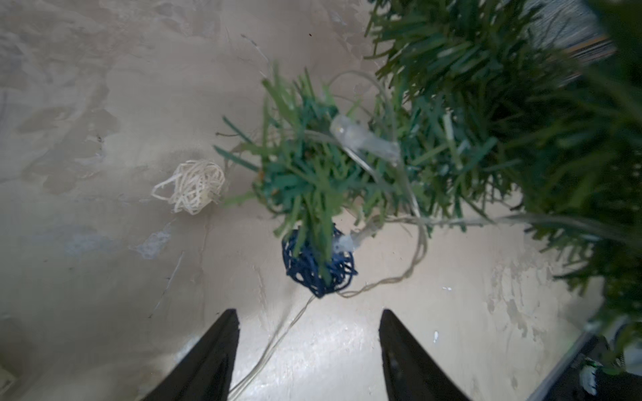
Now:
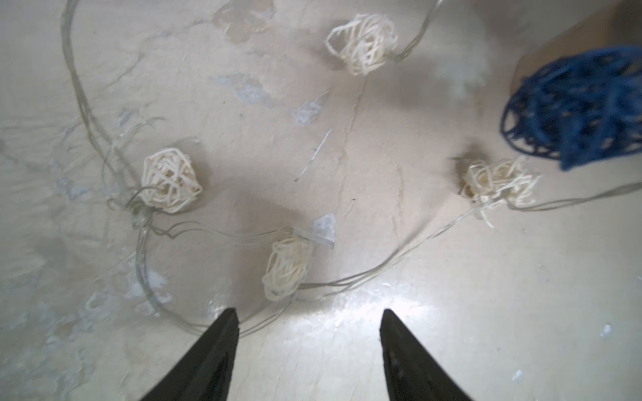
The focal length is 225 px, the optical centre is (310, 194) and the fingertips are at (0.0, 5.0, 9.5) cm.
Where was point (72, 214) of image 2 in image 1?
out of view
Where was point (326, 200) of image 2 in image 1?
[188, 325]
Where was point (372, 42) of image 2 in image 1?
[195, 190]
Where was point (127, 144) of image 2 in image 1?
out of view
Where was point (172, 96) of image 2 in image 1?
out of view
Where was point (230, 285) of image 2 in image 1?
out of view
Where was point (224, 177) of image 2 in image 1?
[53, 347]
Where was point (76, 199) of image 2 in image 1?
out of view
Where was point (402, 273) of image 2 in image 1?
[276, 363]
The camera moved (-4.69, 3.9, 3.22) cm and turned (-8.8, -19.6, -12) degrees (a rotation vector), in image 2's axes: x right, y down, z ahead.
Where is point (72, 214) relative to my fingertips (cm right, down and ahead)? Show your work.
Same point in image 1: out of view, so can't triangulate
Depth ≈ 12.6 cm
Right of the camera = (x - centre x) × depth / focal length = (72 - 310) × 12.6 / 225 = -13.3 cm
Down from the camera = (y - centre y) × depth / focal length = (214 - 194) × 12.6 / 225 = 1.1 cm
From the fingertips = (right, down, depth) - fingertips = (-13.3, 1.1, 12.6) - (0.0, 5.0, 9.5) = (-13.3, -3.9, 3.1) cm
Between the fingers? no
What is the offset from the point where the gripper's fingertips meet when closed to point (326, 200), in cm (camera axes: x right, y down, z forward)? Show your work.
Same point in image 1: (188, 325)
Lens distortion: small
Without the rotation = (188, 325) rotated by (8.8, 19.6, 12) degrees = (263, 254)
Disparity in x = 263 - 326 = -63 px
Pixels from centre = 263 - 310 = -47 px
Depth = (focal length × move right - pixels from centre × move ahead) / disparity = (225 × (-4.69) - (-47) × 3.22) / (-63) = (-1055.25 - (-151.34)) / (-63) = -903.91 / (-63) = 14.3 cm
Right of the camera = (x - centre x) × depth / focal length = (326 - 310) × 14.3 / 225 = 1.0 cm
Down from the camera = (y - centre y) × depth / focal length = (200 - 194) × 14.3 / 225 = 0.4 cm
From the fingertips = (right, down, depth) - fingertips = (1.0, 0.4, 14.3) - (0.0, 5.0, 9.5) = (1.0, -4.6, 4.8) cm
Between the fingers? no
